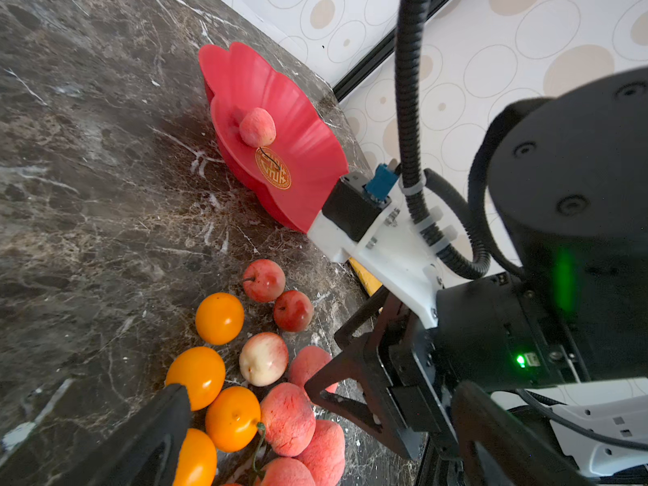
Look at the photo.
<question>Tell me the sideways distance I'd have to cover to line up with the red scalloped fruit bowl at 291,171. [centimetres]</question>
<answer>The left/right gap between the gripper fingers and the red scalloped fruit bowl at 291,171 measures 3.9 cm to the left.</answer>
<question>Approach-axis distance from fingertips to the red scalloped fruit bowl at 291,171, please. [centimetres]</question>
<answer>Along where the gripper points, the separation between its tips and the red scalloped fruit bowl at 291,171 is 32.7 cm.</answer>
